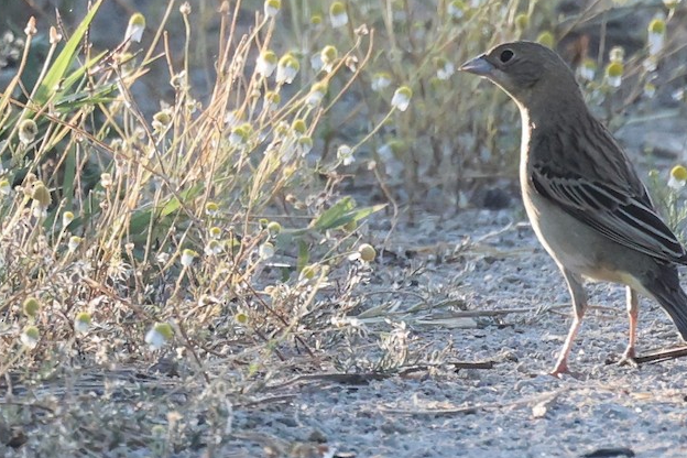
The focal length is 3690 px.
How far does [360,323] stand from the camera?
991 cm

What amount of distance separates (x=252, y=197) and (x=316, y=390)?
86 centimetres

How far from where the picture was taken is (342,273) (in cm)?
1173

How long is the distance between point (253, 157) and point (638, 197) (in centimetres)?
267

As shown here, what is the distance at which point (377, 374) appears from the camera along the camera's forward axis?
9729mm

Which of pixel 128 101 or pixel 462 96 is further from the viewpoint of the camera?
pixel 462 96

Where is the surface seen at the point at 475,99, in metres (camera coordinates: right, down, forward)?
(0.46, -0.46, 13.02)

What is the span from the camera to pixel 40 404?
8.41 meters

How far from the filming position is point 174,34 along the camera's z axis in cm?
1577

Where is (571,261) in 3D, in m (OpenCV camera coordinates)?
(0.66, 0.09, 10.65)

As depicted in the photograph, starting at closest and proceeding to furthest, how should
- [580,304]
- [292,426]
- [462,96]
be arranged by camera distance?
[292,426] → [580,304] → [462,96]

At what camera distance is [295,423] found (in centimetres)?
901

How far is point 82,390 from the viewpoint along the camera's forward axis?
9.14 meters

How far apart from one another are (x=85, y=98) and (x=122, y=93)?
2.81 ft

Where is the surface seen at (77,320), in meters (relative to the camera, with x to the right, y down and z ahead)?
(-0.62, 0.21, 8.59)

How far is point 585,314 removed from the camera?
11.0 metres

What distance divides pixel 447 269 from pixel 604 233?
5.34 ft

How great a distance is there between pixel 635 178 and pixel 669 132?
3660mm

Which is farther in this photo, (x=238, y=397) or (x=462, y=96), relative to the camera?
(x=462, y=96)

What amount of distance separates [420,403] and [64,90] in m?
1.98

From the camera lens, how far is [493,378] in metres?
9.94

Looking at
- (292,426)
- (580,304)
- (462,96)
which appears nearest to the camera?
(292,426)
